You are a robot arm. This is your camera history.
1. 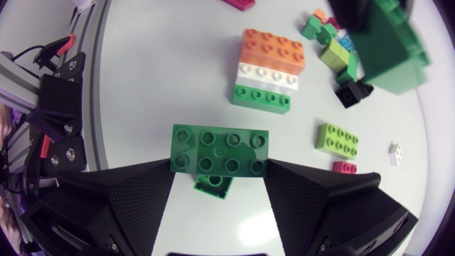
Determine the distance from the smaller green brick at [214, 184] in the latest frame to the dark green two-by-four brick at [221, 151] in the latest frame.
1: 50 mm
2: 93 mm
1: 50 mm

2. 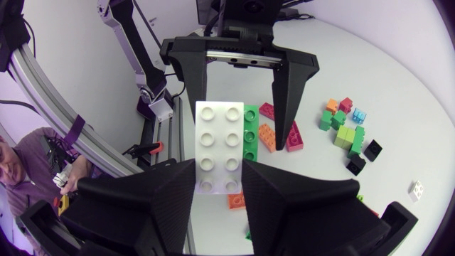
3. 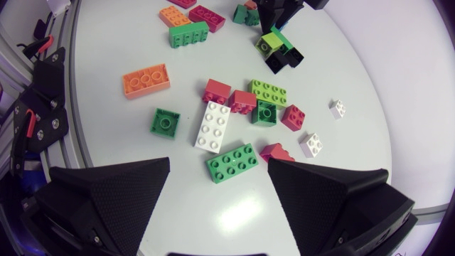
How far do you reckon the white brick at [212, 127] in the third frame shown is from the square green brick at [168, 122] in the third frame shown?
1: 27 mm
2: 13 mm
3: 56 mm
3: 56 mm

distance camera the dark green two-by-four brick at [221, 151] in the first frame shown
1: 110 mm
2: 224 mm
1: 110 mm

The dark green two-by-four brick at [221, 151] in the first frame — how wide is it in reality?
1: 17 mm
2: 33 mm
2: 33 mm

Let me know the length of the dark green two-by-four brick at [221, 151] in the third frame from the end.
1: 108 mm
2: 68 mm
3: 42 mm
2: 68 mm

